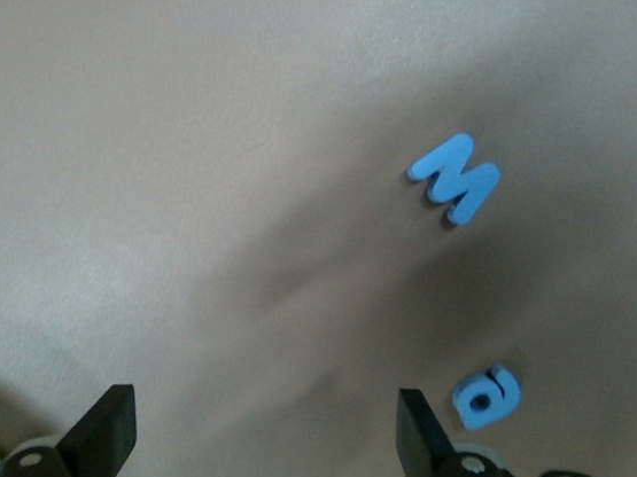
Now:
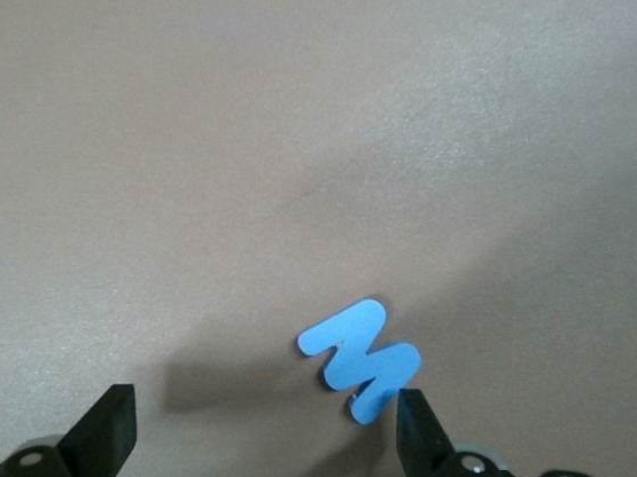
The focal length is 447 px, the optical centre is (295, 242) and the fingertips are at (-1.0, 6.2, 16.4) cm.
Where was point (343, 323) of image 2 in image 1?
[443, 153]
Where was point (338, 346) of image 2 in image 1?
[440, 171]
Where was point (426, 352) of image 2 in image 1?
[503, 168]
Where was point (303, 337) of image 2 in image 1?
[413, 169]
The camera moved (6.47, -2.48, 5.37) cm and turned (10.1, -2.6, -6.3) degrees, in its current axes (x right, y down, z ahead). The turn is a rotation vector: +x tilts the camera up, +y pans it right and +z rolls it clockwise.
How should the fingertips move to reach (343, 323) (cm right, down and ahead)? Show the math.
Same point in image 1: (443, 153)
Lens distortion: small
With the camera's turn undone = (443, 153) rotated by (-10.1, 2.6, 6.3) degrees = (468, 250)
Shift in x = 468 - 343 = 125 px
Pixels from centre = 468 - 295 = 173 px
Depth = (focal length × move right - pixels from centre × move ahead) / shift = (447 × 6.47 - 173 × 5.37) / 125 = (2892.09 - 929.01) / 125 = 1963.08 / 125 = 15.7 cm
Right of the camera = (x - centre x) × depth / focal length = (343 - 295) × 15.7 / 447 = 1.7 cm
Down from the camera = (y - centre y) × depth / focal length = (323 - 242) × 15.7 / 447 = 2.8 cm
Offset = (right, down, depth) - fingertips = (1.7, 2.8, 15.7) - (-1.0, 6.2, 16.4) = (2.7, -3.4, -0.7) cm
Between the fingers? no
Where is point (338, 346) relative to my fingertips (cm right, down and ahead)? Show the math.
Same point in image 1: (440, 171)
Lens distortion: small
With the camera's turn undone = (440, 171) rotated by (-10.1, 2.6, 6.3) degrees = (464, 267)
Shift in x = 464 - 338 = 126 px
Pixels from centre = 464 - 295 = 169 px
Depth = (focal length × move right - pixels from centre × move ahead) / shift = (447 × 6.47 - 169 × 5.37) / 126 = (2892.09 - 907.53) / 126 = 1984.56 / 126 = 15.8 cm
Right of the camera = (x - centre x) × depth / focal length = (338 - 295) × 15.8 / 447 = 1.5 cm
Down from the camera = (y - centre y) × depth / focal length = (346 - 242) × 15.8 / 447 = 3.7 cm
Offset = (right, down, depth) - fingertips = (1.5, 3.7, 15.8) - (-1.0, 6.2, 16.4) = (2.5, -2.5, -0.6) cm
Between the fingers? no
